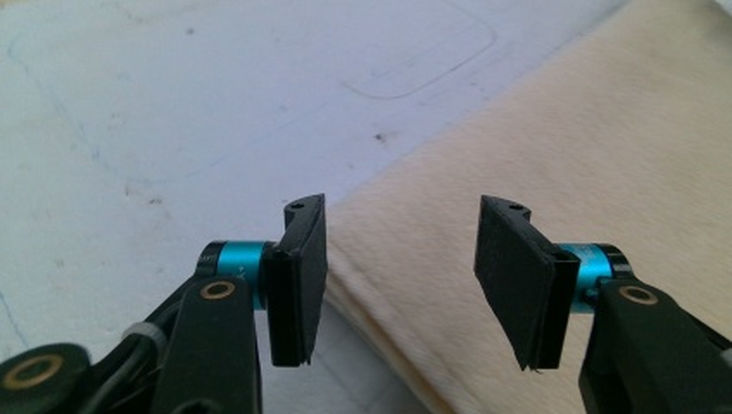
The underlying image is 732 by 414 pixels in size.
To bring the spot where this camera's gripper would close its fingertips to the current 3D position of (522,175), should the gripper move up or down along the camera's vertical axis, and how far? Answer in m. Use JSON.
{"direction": "up", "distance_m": 0.022}

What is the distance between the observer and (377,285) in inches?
5.24

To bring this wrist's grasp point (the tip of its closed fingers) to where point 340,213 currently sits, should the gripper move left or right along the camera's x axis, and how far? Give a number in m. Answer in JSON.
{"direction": "left", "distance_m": 0.021}

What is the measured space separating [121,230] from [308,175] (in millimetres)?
82

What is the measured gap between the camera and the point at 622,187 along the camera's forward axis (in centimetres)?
19.6

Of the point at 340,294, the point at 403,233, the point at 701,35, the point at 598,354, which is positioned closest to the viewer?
the point at 598,354

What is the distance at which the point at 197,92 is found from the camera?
0.691 feet

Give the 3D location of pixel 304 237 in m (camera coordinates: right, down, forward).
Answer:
(-0.013, 0.007, 0.080)

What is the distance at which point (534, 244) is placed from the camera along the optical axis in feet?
0.256

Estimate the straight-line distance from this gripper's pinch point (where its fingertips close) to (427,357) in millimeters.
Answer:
52

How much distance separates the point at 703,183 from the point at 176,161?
0.279 metres

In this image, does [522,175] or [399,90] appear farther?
[399,90]

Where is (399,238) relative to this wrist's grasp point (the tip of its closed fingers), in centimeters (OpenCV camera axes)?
(0.4, 0.7, 4.2)

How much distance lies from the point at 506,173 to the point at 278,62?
15.3 cm

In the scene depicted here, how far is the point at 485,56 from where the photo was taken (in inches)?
10.57

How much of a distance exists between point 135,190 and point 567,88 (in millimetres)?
250

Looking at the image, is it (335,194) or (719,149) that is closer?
(335,194)

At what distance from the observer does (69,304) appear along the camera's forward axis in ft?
0.437

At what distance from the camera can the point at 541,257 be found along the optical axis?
0.074 m

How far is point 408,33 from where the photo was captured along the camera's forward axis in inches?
10.87

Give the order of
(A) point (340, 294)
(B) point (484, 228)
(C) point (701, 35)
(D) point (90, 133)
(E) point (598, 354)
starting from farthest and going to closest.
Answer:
1. (C) point (701, 35)
2. (D) point (90, 133)
3. (A) point (340, 294)
4. (B) point (484, 228)
5. (E) point (598, 354)

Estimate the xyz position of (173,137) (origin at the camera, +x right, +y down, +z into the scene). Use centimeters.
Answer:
(-9.6, -3.5, 18.8)

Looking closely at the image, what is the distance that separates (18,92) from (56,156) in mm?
58

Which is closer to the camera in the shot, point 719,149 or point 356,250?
point 356,250

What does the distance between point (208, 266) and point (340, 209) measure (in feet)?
0.291

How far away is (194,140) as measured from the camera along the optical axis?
18.8 cm

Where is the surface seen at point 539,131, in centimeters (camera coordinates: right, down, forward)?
(9.9, -4.2, 21.0)
